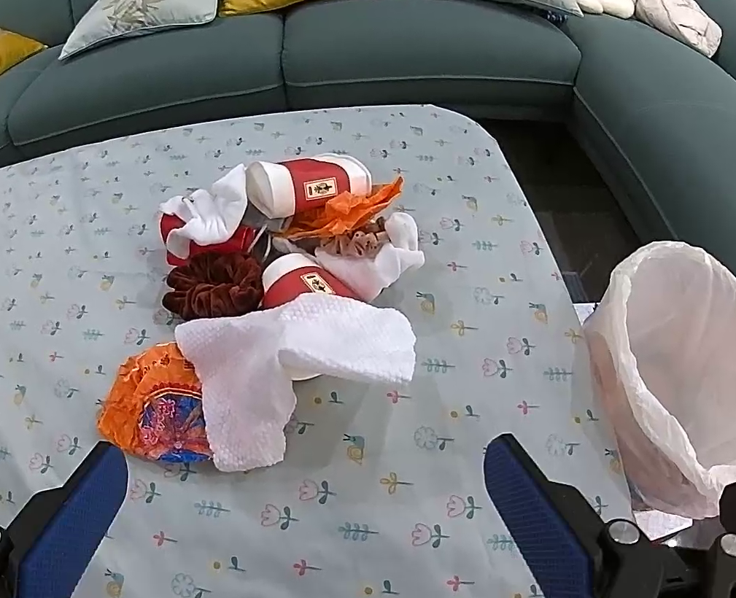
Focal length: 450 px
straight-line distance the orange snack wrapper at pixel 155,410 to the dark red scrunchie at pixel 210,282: 118 mm
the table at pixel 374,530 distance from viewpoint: 258 mm
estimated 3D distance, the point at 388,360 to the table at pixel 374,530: 110 mm
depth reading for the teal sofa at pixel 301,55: 836 mm
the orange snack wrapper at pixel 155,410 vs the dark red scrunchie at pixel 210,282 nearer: The orange snack wrapper
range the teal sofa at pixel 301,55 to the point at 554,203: 725 mm
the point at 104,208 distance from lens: 438 mm
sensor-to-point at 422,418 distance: 305 mm
